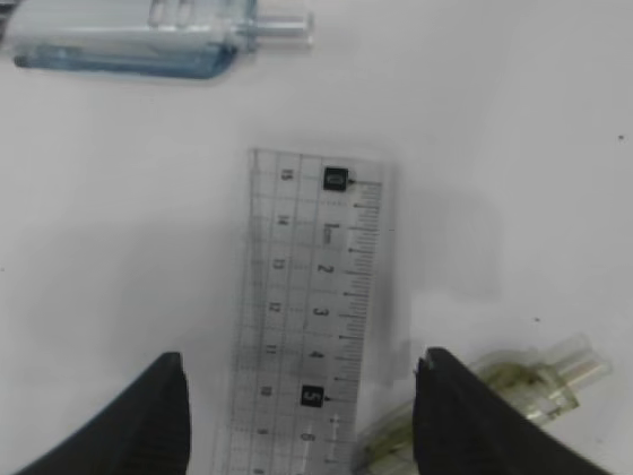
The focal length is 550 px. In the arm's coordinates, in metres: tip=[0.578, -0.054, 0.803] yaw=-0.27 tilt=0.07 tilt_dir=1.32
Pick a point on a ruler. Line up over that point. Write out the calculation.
Ruler: pixel (284, 449)
Going straight down, the gripper lands at: (299, 345)
Gap right in the picture ≈ -0.004 m
Gap up in the picture ≈ -0.025 m
Picture right, in the arm's axes = (cos(yaw), sin(yaw)) = (cos(-0.27), sin(-0.27)) = (0.964, -0.267)
Picture up, in the arm's axes = (-sin(yaw), cos(yaw)) = (0.267, 0.964)
Move = gap right · picture right + gap up · picture up = -0.004 · (0.964, -0.267) + (-0.025) · (0.267, 0.964) = (-0.011, -0.023) m
Goal = tip + move = (0.578, -0.054) + (-0.011, -0.023) = (0.567, -0.077) m
Distance to move = √((-0.011)² + (-0.023)²) = 0.025 m
Lined up before the move (within 0.02 m)? 0.025 ≥ 0.02, so no
